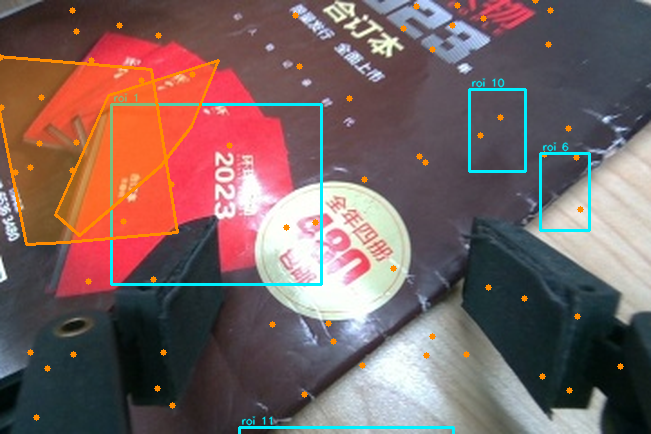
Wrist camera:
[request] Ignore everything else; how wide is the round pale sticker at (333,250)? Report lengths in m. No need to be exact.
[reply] roughly 0.04 metres
